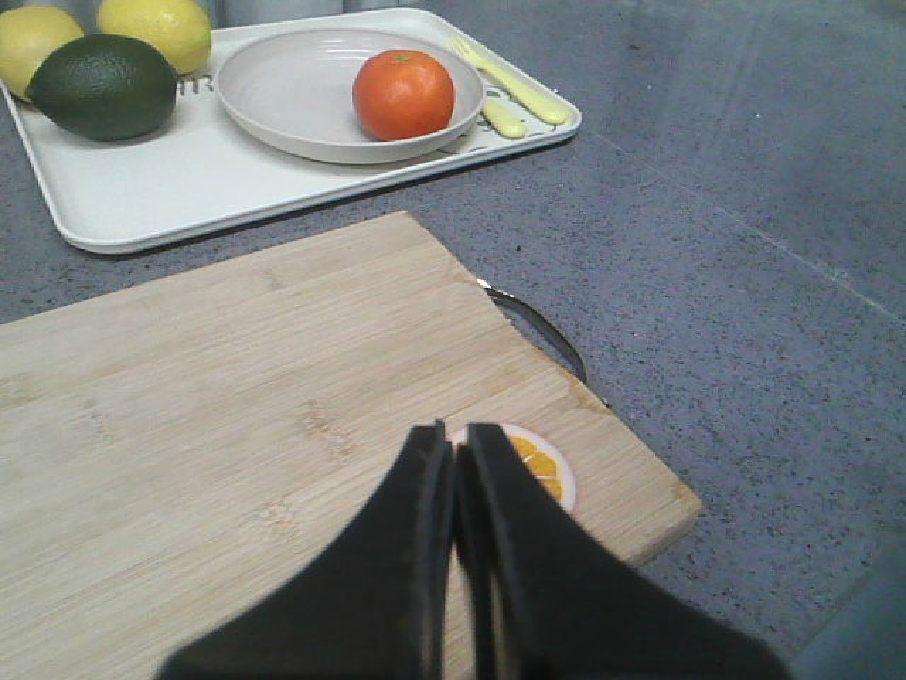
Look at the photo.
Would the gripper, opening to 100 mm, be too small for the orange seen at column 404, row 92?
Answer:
No.
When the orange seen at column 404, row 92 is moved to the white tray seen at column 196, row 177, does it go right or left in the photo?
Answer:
Left.
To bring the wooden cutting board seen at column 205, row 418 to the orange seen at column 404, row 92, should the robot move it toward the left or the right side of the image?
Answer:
Right.
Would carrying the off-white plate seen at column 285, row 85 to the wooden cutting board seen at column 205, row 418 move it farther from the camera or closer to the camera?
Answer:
Closer.
